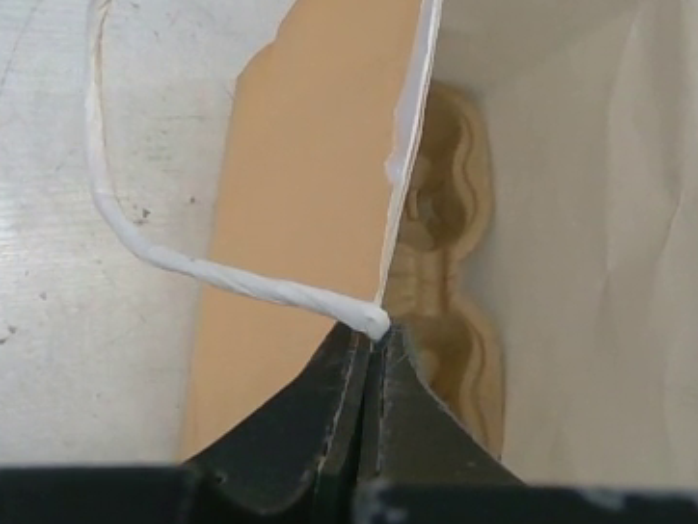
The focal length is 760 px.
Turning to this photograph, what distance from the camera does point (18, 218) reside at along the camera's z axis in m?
0.349

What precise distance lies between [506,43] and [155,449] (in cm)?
24.2

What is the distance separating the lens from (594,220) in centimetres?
28.1

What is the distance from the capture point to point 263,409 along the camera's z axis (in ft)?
0.318

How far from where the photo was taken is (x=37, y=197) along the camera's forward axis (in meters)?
0.352

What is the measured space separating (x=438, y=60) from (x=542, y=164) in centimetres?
7.4

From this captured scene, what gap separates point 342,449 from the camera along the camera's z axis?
84 mm

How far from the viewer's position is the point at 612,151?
274 millimetres

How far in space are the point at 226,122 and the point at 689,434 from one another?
264 mm

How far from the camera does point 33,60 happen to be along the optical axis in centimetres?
35.8

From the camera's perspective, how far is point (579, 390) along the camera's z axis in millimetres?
281

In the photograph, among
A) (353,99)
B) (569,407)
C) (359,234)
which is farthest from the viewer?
(569,407)

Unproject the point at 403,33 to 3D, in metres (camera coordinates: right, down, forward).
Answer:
(0.012, -0.048, 0.157)

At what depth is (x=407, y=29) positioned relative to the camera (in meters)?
0.156

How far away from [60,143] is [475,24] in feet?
0.647

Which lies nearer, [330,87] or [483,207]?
[330,87]

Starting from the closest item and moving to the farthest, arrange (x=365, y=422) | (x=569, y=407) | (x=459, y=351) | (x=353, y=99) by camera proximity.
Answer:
(x=365, y=422) → (x=353, y=99) → (x=569, y=407) → (x=459, y=351)

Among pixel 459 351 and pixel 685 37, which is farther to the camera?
pixel 459 351

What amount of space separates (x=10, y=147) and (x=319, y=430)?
0.309 metres

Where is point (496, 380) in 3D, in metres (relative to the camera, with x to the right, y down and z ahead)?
(0.065, 0.052, 0.329)

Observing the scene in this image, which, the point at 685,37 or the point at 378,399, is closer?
the point at 378,399

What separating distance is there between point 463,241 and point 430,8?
20.9 cm

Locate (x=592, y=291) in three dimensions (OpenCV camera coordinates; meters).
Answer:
(0.092, 0.011, 0.279)
